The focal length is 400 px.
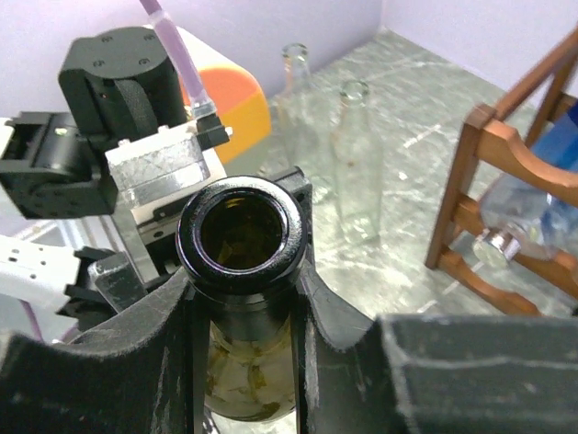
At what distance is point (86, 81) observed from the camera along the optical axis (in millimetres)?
232

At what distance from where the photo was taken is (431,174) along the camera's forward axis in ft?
2.131

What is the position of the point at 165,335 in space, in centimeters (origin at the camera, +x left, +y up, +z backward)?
(2.6, -2.5, -8.2)

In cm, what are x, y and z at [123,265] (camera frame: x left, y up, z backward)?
(9.0, -2.6, -21.2)

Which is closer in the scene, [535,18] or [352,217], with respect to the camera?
[352,217]

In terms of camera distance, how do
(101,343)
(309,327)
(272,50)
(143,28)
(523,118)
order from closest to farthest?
1. (101,343)
2. (309,327)
3. (143,28)
4. (523,118)
5. (272,50)

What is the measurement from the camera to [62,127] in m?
0.297

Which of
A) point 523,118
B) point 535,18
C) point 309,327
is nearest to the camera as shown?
point 309,327

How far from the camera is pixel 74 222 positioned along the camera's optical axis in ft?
2.300

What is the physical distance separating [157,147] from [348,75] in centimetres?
71.5

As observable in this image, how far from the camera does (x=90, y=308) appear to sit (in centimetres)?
44.6

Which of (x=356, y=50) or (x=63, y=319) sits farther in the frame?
(x=356, y=50)

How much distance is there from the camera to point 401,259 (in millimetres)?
572

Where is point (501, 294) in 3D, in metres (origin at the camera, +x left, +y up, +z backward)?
(-0.260, -0.095, -0.499)

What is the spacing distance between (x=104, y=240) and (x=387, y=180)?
0.487 m

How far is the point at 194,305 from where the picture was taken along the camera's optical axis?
10.9 centimetres

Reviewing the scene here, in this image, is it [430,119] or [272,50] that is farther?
[272,50]

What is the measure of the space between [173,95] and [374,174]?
0.286 m

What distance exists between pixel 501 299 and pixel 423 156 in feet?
0.884

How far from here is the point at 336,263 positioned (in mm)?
585

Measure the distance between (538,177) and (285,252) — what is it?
0.325 meters

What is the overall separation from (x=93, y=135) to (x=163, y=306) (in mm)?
212

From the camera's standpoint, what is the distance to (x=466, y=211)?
1.412 feet
